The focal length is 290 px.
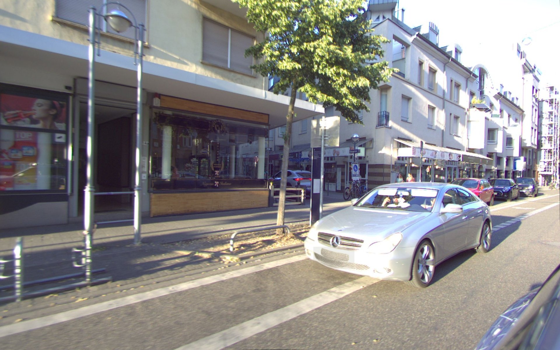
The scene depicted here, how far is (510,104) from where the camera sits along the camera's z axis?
36096 millimetres

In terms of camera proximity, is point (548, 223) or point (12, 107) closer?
point (12, 107)

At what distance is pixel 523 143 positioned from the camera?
41.2 metres

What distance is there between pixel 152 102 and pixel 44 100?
257 cm

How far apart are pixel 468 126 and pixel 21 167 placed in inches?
1225

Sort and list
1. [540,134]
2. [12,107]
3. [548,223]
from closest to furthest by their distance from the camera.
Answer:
[12,107] → [548,223] → [540,134]

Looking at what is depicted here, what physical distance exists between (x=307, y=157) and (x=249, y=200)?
14.7 m

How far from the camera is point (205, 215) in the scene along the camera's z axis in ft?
30.5

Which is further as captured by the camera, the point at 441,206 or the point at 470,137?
the point at 470,137

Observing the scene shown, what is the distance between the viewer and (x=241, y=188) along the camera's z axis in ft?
35.3

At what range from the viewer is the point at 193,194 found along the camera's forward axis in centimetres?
959

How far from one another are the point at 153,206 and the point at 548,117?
64736 millimetres

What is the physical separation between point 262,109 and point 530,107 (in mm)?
47569

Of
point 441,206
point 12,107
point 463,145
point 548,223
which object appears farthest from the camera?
point 463,145

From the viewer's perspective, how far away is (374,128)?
1826cm

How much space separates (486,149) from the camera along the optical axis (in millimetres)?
29991

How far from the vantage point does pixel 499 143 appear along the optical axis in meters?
30.9

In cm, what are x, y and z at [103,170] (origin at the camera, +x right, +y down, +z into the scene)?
(-734, -6, 1226)

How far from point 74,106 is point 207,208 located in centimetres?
522

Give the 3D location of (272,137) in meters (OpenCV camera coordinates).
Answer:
(-0.46, -3.77, 33.19)

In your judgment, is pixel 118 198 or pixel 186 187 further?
pixel 118 198

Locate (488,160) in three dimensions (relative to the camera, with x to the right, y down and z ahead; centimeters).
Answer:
(1933, -100, 2632)

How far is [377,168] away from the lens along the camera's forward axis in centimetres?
1791
